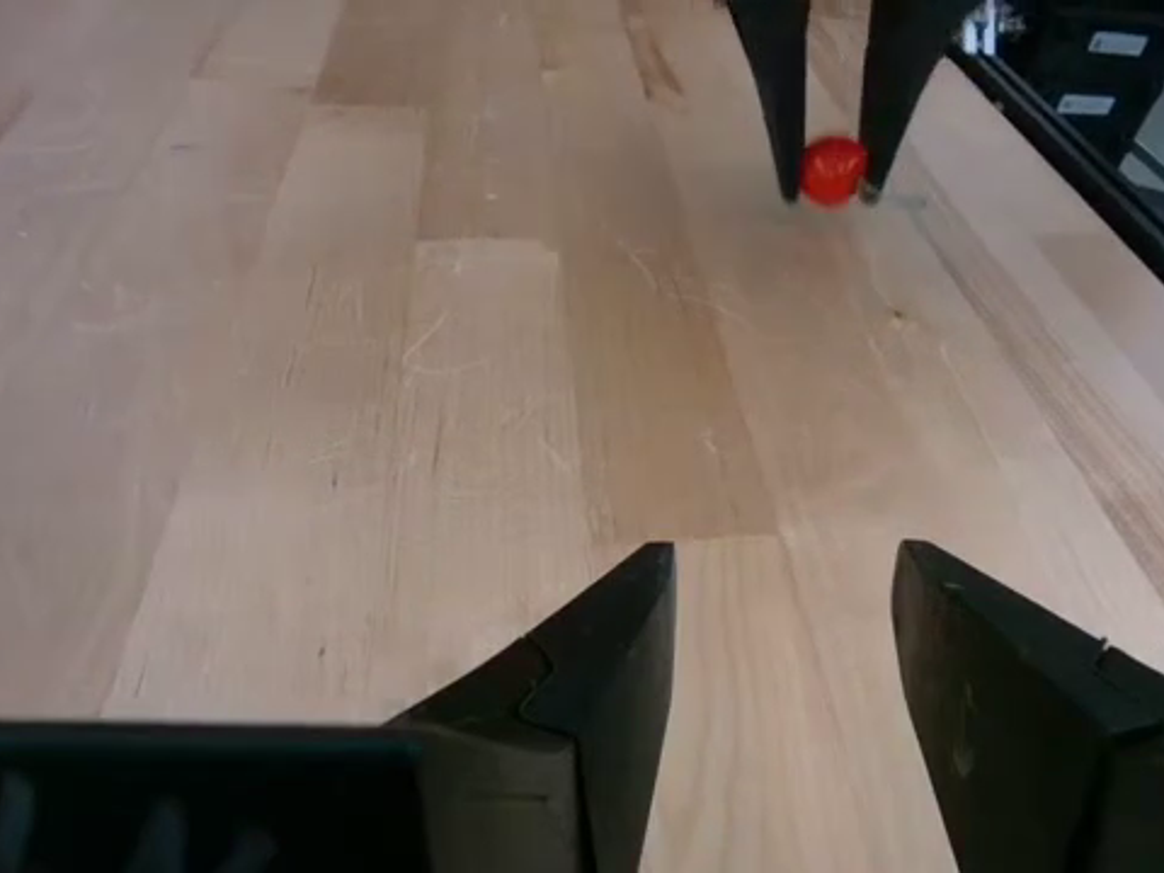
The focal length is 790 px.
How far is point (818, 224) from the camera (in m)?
0.302
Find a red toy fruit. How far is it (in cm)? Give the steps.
Pixel: (835, 156)
Endpoints: (830, 207), (837, 137)
Apparent size = sqrt((837 - 830)^2 + (207 - 137)^2) = 70 px
Physical size ≈ 2.3 cm
Depth = focal length * physical size / apparent size = 790 * 2.3 / 70 = 26.0 cm
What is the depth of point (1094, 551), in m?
0.206
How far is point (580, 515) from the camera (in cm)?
19.1
